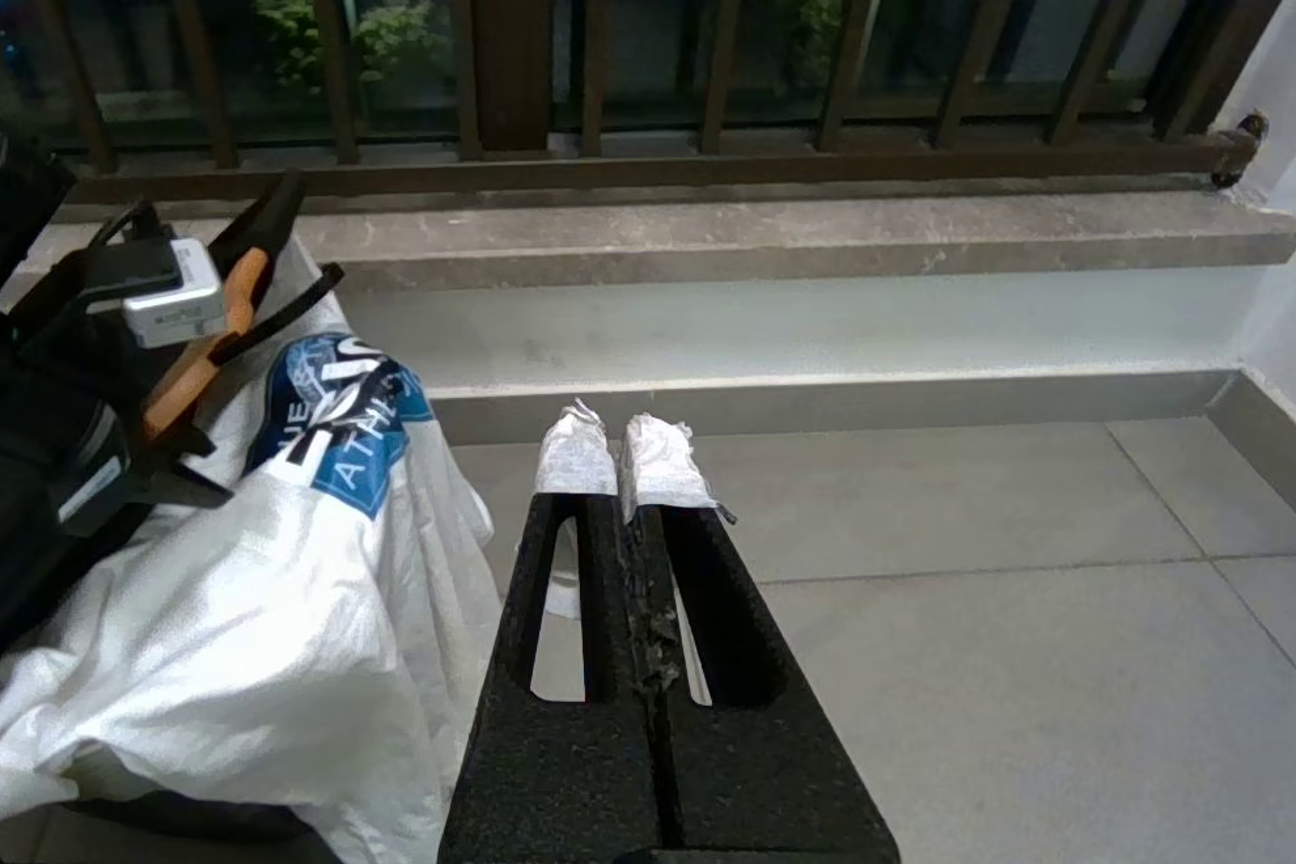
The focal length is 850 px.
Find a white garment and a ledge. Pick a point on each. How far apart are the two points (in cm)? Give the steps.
White garment: at (250, 669), depth ≈ 43.9 cm
Ledge: at (424, 250), depth ≈ 85.5 cm
Difference in the image plane ≈ 32.5 cm
Depth difference = 85.5 - 43.9 = 41.6 cm
Total distance = √(difference in the image plane² + depth difference²) = √(32.5² + 41.6²) = 52.8 cm
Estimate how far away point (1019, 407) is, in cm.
101.0
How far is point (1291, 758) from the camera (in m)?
0.74
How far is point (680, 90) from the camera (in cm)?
87.3
